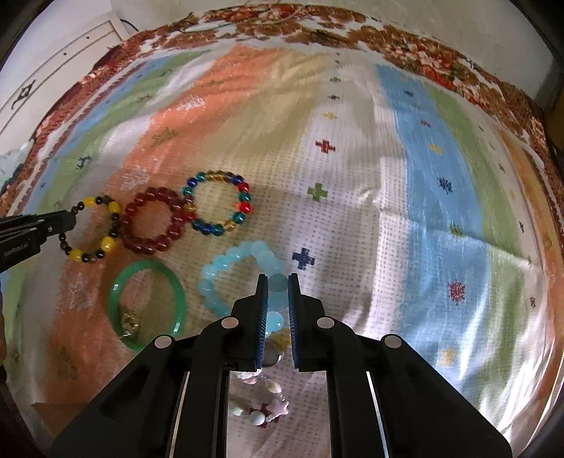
Camera distance of the surface at [440, 181] (millimeters)? Just the number.
Answer: 186
Does the gap between the lens and the surface at [203, 211] exceed 370 mm? (Y/N)
Answer: N
dist the surface at [154, 129] to the surface at [376, 56] (millimeters)? Just the number.
Answer: 510
